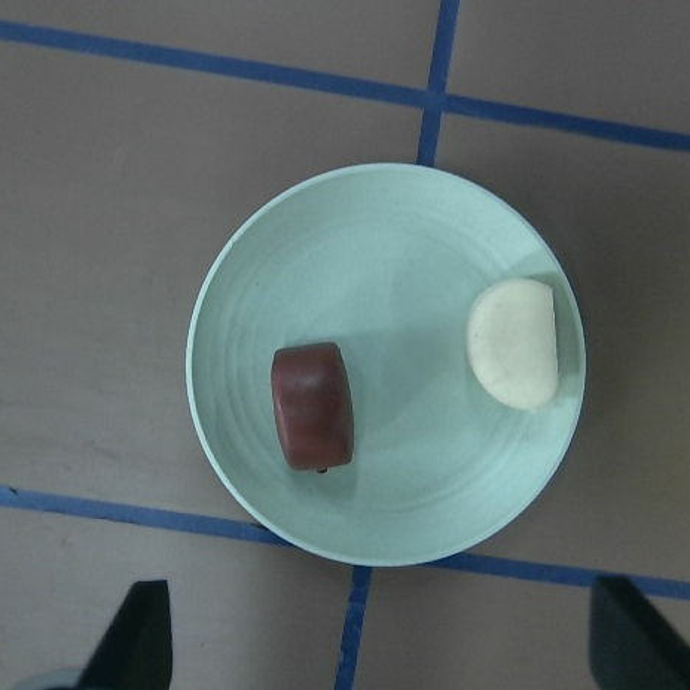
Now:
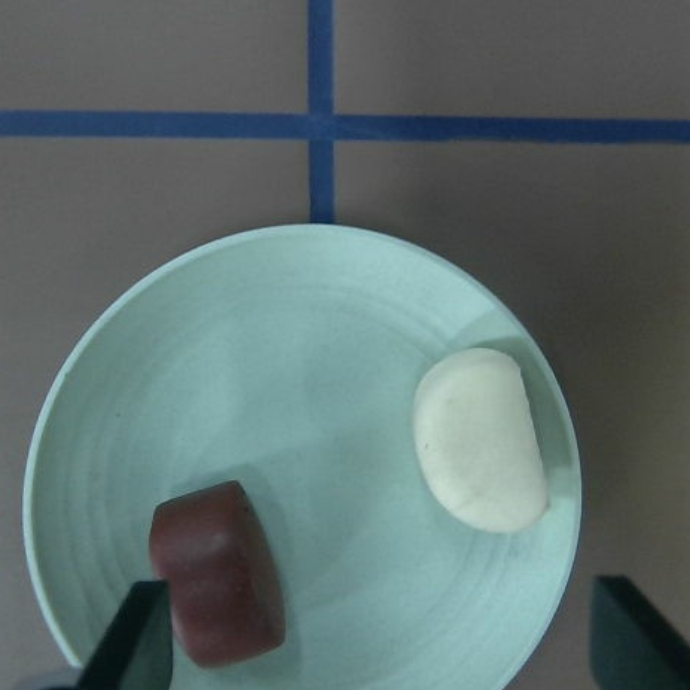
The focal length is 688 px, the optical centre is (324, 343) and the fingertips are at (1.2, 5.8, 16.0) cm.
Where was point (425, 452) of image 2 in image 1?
[474, 340]
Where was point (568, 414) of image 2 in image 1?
[583, 334]
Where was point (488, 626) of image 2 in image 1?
[499, 486]
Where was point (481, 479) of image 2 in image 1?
[511, 364]
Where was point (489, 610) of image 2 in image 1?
[501, 475]
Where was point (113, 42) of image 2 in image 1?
[300, 18]
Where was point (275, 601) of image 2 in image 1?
[350, 432]
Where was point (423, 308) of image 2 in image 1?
[488, 244]
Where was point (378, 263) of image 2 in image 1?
[461, 204]
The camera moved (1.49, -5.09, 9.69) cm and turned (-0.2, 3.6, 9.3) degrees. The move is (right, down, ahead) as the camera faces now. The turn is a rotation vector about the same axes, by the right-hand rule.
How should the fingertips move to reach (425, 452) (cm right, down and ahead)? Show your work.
Match in image 1: (474, 340)
Lens distortion: small
Without the rotation = (474, 340) rotated by (0.2, -3.6, -9.3) degrees = (427, 317)
Parallax in y = 317 - 452 = -135 px
Pixels from centre = 317 - 343 = -26 px
Depth = (focal length * move down - pixels from centre * move ahead) / parallax = (688 * (-5.09) - (-26) * 9.69) / (-135) = (-3501.92 - (-251.94)) / (-135) = -3249.98 / (-135) = 24.1 cm
Right of the camera = (x - centre x) * depth / focal length = (425 - 324) * 24.1 / 688 = 3.5 cm
Down from the camera = (y - centre y) * depth / focal length = (452 - 343) * 24.1 / 688 = 3.8 cm
From the fingertips = (right, down, depth) - fingertips = (3.5, 3.8, 24.1) - (1.2, 5.8, 16.0) = (2.3, -2.0, 8.1) cm
Is that point where the fingertips would close? no
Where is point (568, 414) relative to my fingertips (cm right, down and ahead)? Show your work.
Match in image 1: (583, 334)
Lens distortion: small
Without the rotation = (583, 334) rotated by (0.2, -3.6, -9.3) degrees = (530, 294)
Parallax in y = 294 - 414 = -120 px
Pixels from centre = 294 - 343 = -49 px
Depth = (focal length * move down - pixels from centre * move ahead) / parallax = (688 * (-5.09) - (-49) * 9.69) / (-120) = (-3501.92 - (-474.81)) / (-120) = -3027.11 / (-120) = 25.2 cm
Right of the camera = (x - centre x) * depth / focal length = (568 - 324) * 25.2 / 688 = 8.9 cm
Down from the camera = (y - centre y) * depth / focal length = (414 - 343) * 25.2 / 688 = 2.6 cm
From the fingertips = (right, down, depth) - fingertips = (8.9, 2.6, 25.2) - (1.2, 5.8, 16.0) = (7.7, -3.2, 9.2) cm
Is that point where the fingertips would close? no
